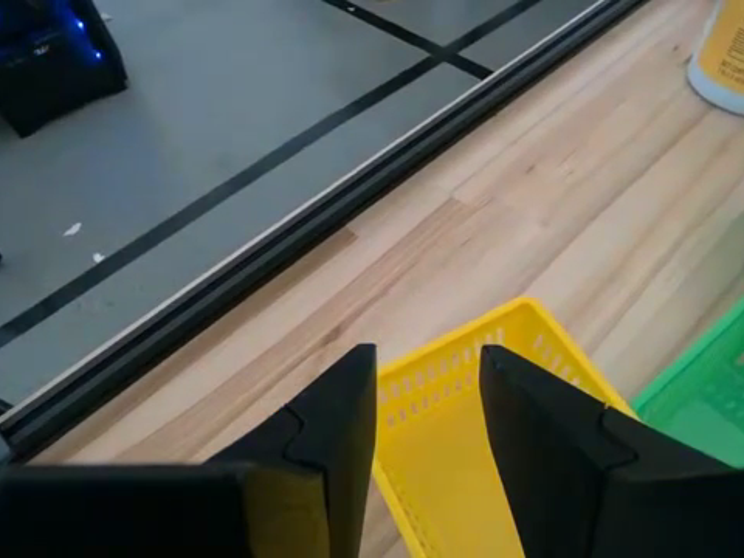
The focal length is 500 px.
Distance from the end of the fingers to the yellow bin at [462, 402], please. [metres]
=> That's about 0.183 m.
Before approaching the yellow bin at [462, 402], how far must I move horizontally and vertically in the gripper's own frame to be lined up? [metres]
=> It's 0.033 m to the right and 0.104 m down in the gripper's frame.
